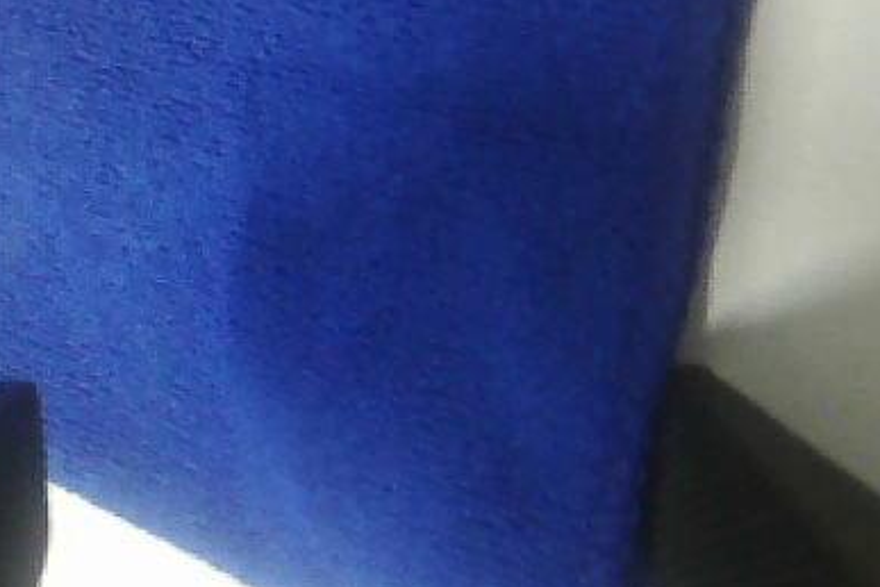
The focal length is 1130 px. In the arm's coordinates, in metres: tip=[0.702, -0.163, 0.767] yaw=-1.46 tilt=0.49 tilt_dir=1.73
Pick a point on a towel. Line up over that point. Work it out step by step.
Towel: pixel (183, 110)
Spot straight below the gripper: (379, 409)
Error right in the picture ≈ -0.027 m
Error up in the picture ≈ 0.031 m
Picture right, in the arm's axes = (cos(yaw), sin(yaw)) = (cos(-1.46), sin(-1.46)) = (0.111, -0.994)
Picture up, in the arm's axes = (-sin(yaw), cos(yaw)) = (0.994, 0.111)
Move = error right × picture right + error up × picture up = -0.027 × (0.111, -0.994) + 0.031 × (0.994, 0.111) = (0.028, 0.030) m
Target = tip + move = (0.702, -0.163) + (0.028, 0.030) = (0.730, -0.133) m
Distance to move = √(0.028² + 0.030²) = 0.041 m
Lined up before the move (within 0.02 m)? 0.041 ≥ 0.02, so no
